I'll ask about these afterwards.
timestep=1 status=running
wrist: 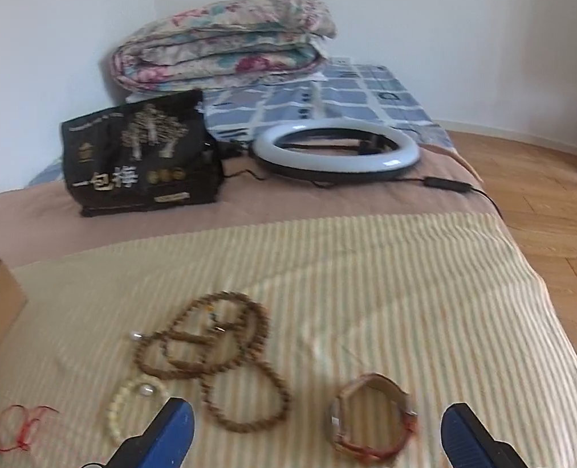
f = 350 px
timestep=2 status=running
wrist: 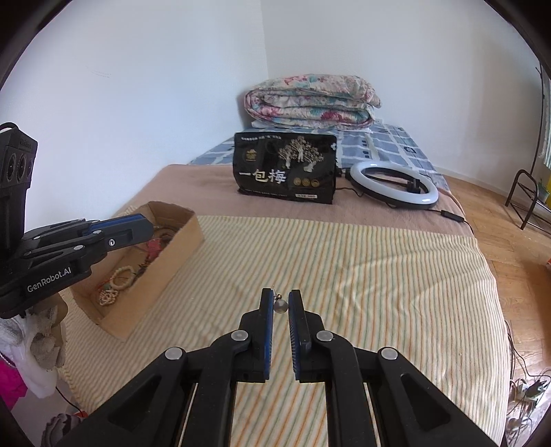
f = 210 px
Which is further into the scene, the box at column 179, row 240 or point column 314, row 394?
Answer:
The box at column 179, row 240 is farther.
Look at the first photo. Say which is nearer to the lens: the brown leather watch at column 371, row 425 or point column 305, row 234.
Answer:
The brown leather watch at column 371, row 425 sits closer.
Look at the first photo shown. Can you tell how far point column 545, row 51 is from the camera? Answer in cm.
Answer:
The camera is 121 centimeters from point column 545, row 51.
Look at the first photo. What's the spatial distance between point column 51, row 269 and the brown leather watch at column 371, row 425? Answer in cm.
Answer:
Just about 41 centimeters.
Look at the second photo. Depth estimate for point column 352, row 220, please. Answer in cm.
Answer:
40 centimeters.
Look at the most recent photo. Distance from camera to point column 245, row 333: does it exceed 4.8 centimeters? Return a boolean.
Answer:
True
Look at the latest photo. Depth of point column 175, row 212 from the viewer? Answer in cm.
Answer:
It's about 38 centimeters away.
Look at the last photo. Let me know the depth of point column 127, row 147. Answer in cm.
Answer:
About 51 centimeters from the camera.
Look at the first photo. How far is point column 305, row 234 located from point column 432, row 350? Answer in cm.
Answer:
Looks like 18 centimeters.
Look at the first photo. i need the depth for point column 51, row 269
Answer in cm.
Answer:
Its depth is about 38 centimeters.
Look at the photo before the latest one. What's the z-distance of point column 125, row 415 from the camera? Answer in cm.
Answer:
It's roughly 22 centimeters from the lens.
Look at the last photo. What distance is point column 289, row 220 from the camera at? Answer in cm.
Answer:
Maybe 40 centimeters.
